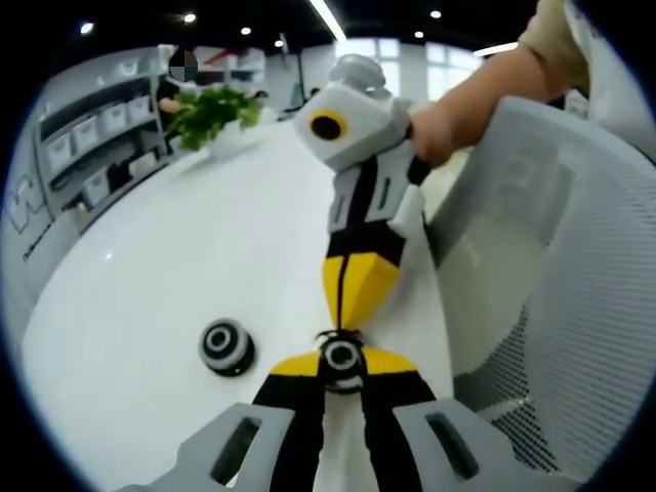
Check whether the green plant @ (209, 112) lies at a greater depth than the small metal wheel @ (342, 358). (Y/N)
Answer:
Y
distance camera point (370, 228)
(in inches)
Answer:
5.1 in or so.
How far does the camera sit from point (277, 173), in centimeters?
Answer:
42.7 cm.
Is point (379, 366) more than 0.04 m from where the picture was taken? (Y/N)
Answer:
Y
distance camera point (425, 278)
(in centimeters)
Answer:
About 18.7 cm from the camera.
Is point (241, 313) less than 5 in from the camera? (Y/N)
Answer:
N
